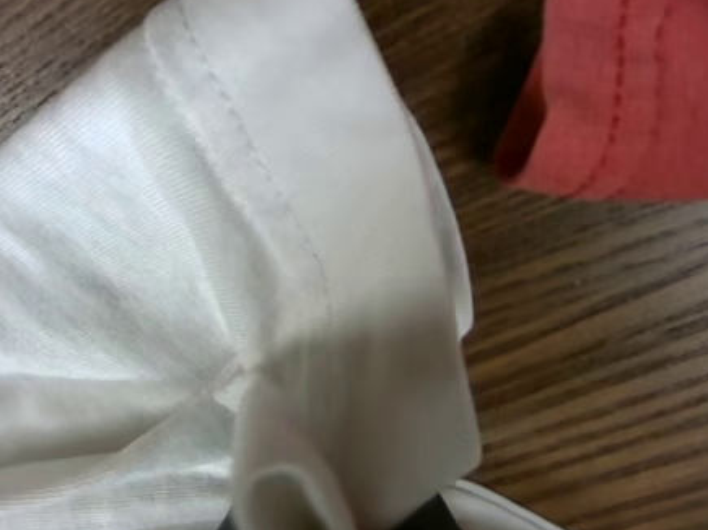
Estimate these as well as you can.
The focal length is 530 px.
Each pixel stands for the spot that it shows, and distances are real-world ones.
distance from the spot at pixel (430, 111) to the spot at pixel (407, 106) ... 0.003 metres
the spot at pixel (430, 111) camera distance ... 0.075 metres
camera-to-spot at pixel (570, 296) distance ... 0.083 metres
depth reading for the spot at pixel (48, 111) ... 0.080 metres
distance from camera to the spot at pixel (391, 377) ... 0.087 metres
